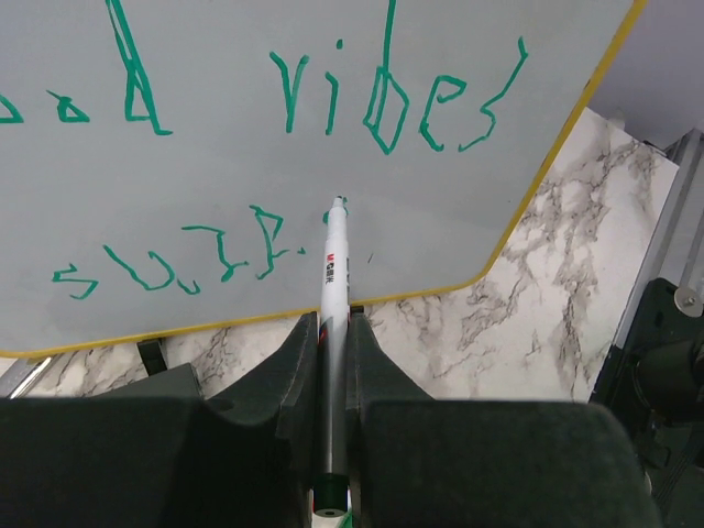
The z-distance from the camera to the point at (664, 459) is 0.347m.
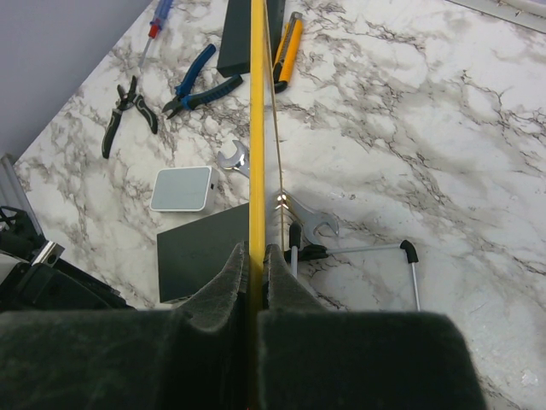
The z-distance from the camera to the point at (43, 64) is 0.699m.
